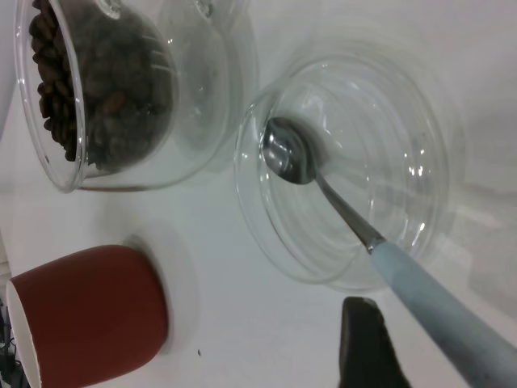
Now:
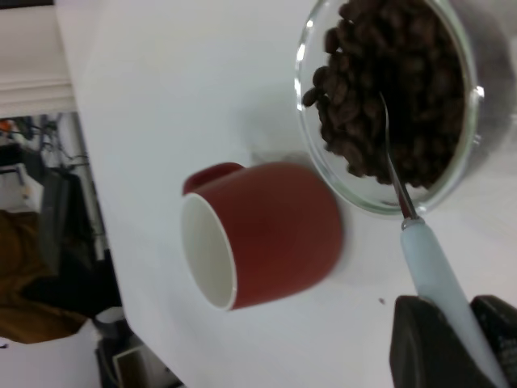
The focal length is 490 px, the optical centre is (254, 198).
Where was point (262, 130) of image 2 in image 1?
[103, 226]
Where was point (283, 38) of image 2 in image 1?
hidden
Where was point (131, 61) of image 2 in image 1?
[29, 212]
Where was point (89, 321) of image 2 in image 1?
out of view
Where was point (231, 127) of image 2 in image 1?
[88, 235]
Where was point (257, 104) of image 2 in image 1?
[96, 204]
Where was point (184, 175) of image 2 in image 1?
hidden
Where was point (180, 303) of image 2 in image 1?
out of view
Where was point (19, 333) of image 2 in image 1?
out of view
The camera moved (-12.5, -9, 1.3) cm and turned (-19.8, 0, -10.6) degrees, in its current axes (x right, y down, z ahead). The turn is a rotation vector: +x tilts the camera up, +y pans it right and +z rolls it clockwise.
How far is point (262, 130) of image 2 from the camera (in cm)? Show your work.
Same point in image 1: (103, 226)
Lens distortion: small
Corrected for the turn = (103, 226) rotated by (19.8, 0, 10.6) degrees = (109, 23)
Shift in x = 109 - 262 = -153 px
Pixels from centre = 109 - 254 = -145 px
Depth = (focal length × move right - pixels from centre × move ahead) / shift = (490 × (-12.5) - (-145) × 1.3) / (-153) = (-6125 - (-188.5)) / (-153) = -5936.5 / (-153) = 38.8 cm
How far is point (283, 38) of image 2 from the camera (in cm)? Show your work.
Same point in image 1: hidden, so can't triangulate
Depth by eye ≈ 34.1 cm
